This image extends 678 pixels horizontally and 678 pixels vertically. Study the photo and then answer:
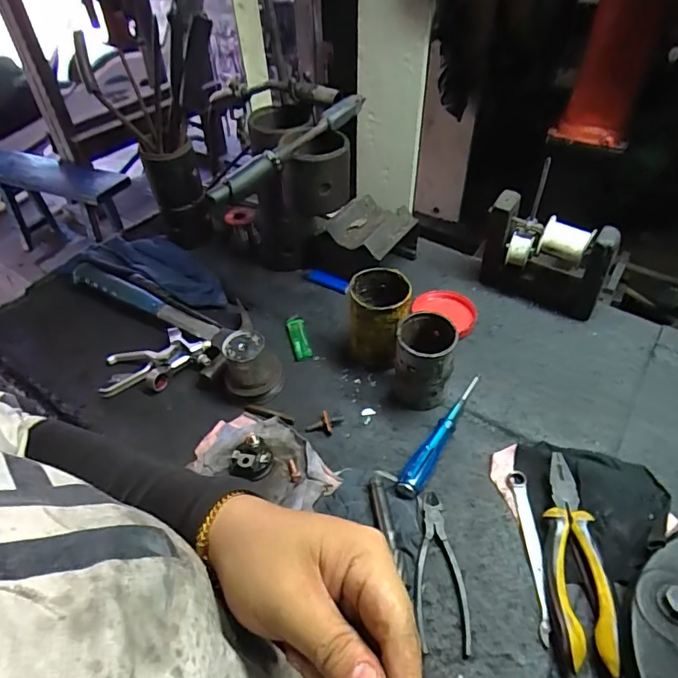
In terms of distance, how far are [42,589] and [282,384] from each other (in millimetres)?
482

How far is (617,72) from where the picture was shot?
2.538 ft

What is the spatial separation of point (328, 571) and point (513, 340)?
1.777 ft

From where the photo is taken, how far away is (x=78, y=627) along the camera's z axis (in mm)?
165

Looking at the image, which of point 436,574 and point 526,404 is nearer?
point 436,574

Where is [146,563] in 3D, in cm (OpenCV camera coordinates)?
(-7.7, 9.0, 19.9)

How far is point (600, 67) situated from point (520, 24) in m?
0.190

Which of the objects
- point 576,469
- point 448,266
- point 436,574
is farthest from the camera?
point 448,266

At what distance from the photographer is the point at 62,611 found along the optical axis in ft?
0.544

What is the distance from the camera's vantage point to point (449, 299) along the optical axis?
73.6 cm

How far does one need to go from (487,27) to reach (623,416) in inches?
28.11

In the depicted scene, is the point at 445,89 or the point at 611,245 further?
the point at 445,89

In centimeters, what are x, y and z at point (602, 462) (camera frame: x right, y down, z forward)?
(28.8, 13.5, 54.2)

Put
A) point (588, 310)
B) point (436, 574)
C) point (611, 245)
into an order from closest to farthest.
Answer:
point (436, 574) < point (611, 245) < point (588, 310)

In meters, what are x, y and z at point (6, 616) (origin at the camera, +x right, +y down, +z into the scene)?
(-0.105, 0.087, 0.156)

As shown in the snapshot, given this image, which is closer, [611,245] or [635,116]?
[611,245]

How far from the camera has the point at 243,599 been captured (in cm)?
21.4

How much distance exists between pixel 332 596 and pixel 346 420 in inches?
15.54

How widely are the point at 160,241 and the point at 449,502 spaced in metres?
0.659

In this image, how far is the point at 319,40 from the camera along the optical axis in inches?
79.84

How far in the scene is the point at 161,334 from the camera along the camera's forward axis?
0.738 m

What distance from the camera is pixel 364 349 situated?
634mm

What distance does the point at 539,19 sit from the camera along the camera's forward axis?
2.782 feet
